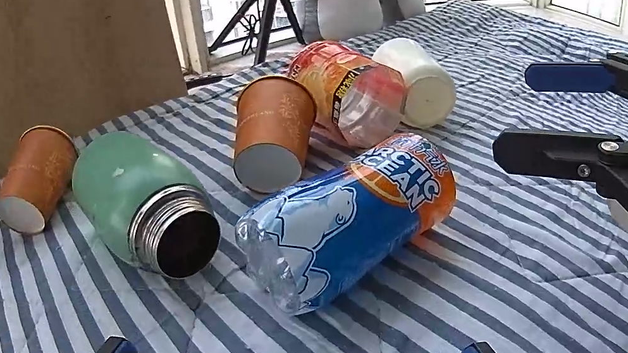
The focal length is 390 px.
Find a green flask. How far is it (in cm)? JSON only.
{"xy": [140, 200], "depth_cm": 21.5}
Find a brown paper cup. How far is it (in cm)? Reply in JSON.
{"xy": [274, 137], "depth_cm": 27.9}
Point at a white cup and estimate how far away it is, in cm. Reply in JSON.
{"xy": [418, 83], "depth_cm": 34.6}
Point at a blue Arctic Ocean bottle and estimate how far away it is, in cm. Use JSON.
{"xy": [348, 224], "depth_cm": 19.3}
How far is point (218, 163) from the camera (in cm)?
35.3
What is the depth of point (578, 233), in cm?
24.2
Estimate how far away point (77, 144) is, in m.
0.415
